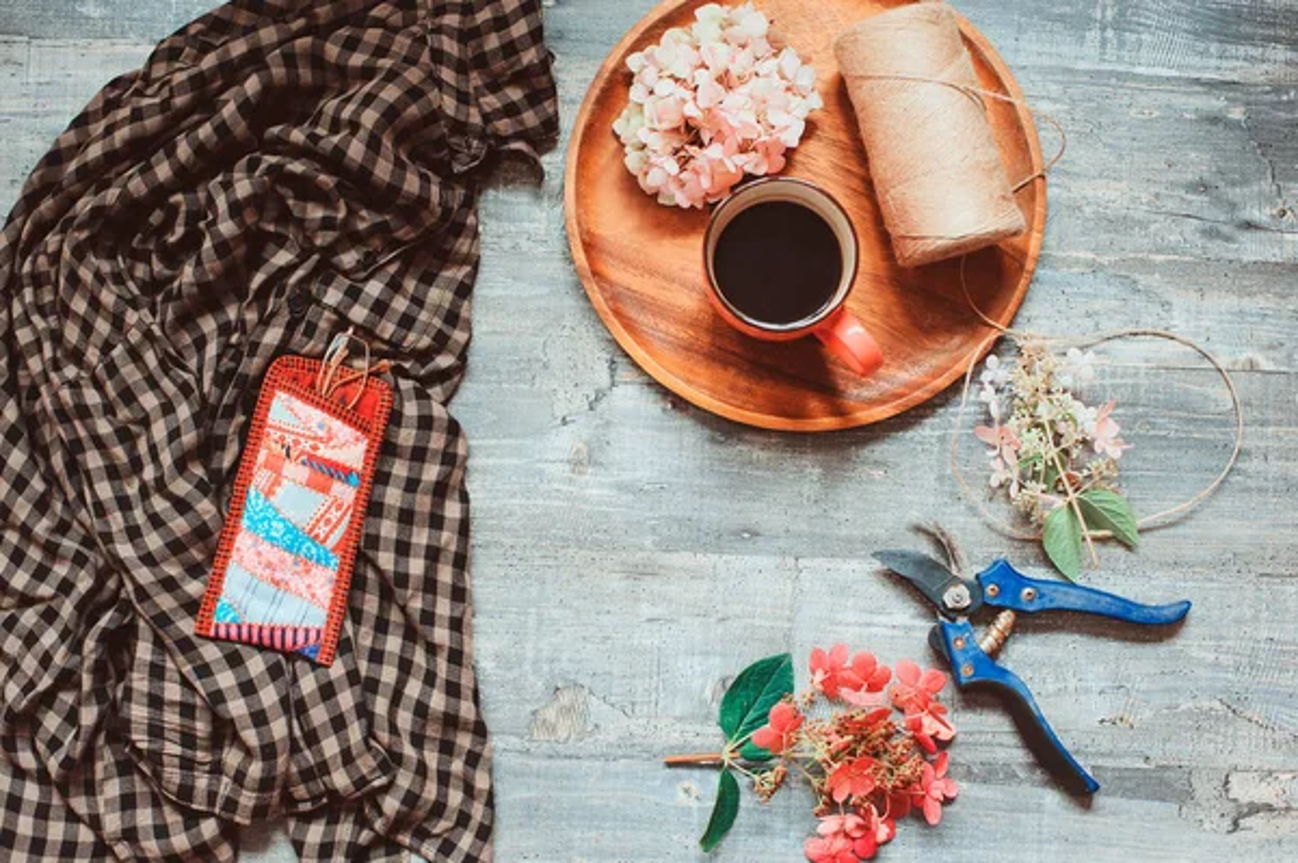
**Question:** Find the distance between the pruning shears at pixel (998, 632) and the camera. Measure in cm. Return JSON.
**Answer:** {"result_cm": 110.8}

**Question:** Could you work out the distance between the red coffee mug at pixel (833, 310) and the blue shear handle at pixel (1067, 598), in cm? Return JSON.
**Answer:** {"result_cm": 22.9}

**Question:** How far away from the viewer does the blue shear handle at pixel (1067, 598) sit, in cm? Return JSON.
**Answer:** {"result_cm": 111.0}

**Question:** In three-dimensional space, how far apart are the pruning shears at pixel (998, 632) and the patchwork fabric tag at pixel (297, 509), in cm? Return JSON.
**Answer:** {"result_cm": 41.8}

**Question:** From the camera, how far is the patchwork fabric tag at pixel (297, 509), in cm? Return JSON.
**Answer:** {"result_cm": 109.2}

